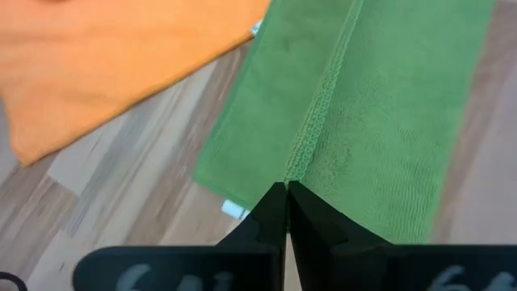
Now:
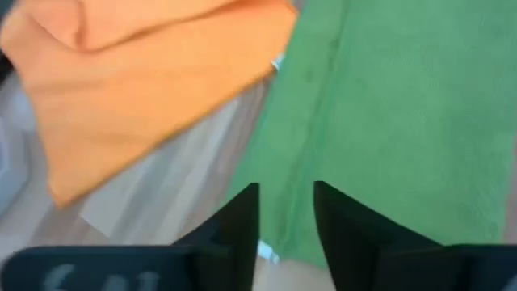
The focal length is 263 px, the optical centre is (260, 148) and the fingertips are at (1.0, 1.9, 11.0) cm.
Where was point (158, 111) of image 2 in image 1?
[130, 71]
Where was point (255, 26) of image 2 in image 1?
out of view
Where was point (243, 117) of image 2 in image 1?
[218, 83]
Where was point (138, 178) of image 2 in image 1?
[110, 138]
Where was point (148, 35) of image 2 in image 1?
out of view
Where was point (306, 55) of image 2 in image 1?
[285, 23]
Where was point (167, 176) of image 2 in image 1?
[139, 137]
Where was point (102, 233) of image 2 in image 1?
[72, 192]
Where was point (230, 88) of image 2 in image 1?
[208, 52]
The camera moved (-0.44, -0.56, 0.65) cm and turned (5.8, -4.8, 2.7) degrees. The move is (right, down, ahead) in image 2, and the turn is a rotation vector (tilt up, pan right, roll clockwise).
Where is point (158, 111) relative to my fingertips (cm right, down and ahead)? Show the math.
Same point in image 1: (130, 71)
Lens distortion: small
Corrected for the turn = (130, 71) rotated by (-5.8, 4.8, -2.7) degrees = (156, 107)
Disparity in y = 107 - 111 = -4 px, too small to triangulate
Estimated depth ≈ 24.9 cm
Right of the camera = (x - centre x) × depth / focal length = (158 - 260) × 24.9 / 263 = -9.7 cm
Down from the camera = (y - centre y) × depth / focal length = (111 - 148) × 24.9 / 263 = -3.5 cm
From the fingertips = (right, down, depth) - fingertips = (-9.7, -3.5, 24.9) - (1.0, 1.9, 11.0) = (-10.7, -5.4, 13.9) cm
Would closing now pinch that exact spot? no
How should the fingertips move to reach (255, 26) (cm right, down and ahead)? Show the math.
Same point in image 1: out of view, so can't triangulate
Estimated depth ≈ 24.9 cm
Right of the camera = (x - centre x) × depth / focal length = (255 - 260) × 24.9 / 263 = -0.5 cm
Down from the camera = (y - centre y) × depth / focal length = (26 - 148) × 24.9 / 263 = -11.6 cm
From the fingertips = (right, down, depth) - fingertips = (-0.5, -11.6, 24.9) - (1.0, 1.9, 11.0) = (-1.5, -13.5, 13.9) cm
Would closing now pinch that exact spot? no
